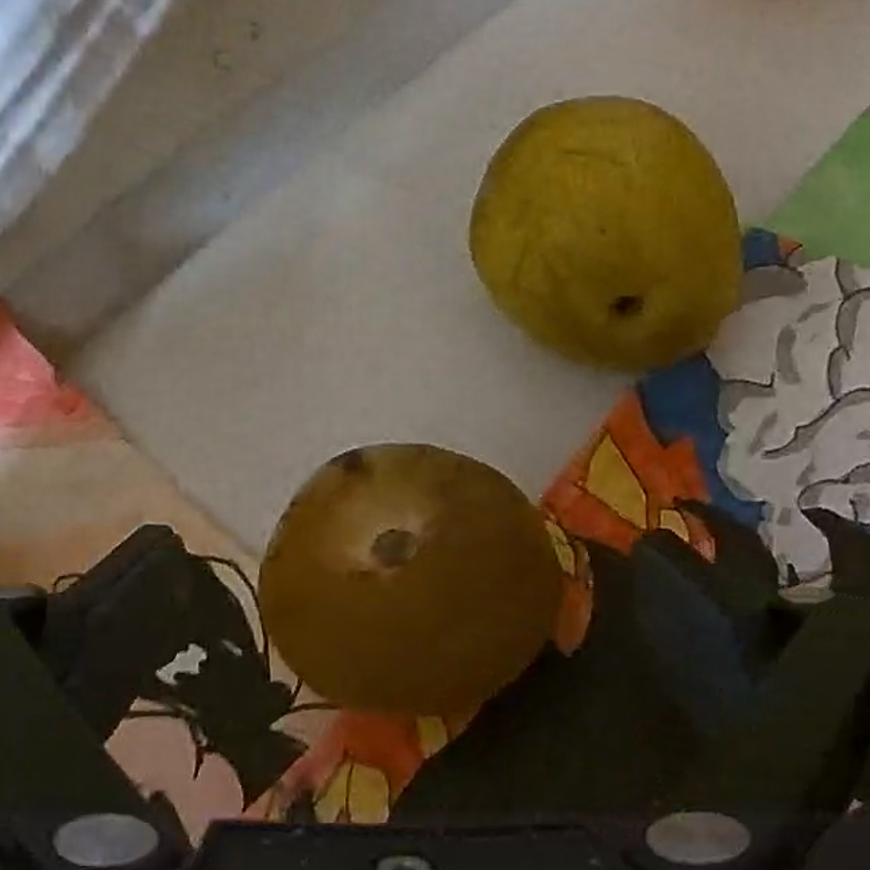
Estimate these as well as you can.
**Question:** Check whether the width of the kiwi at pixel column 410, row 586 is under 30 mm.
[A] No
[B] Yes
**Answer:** A

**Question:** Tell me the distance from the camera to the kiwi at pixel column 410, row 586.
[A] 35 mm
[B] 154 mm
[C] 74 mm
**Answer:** B

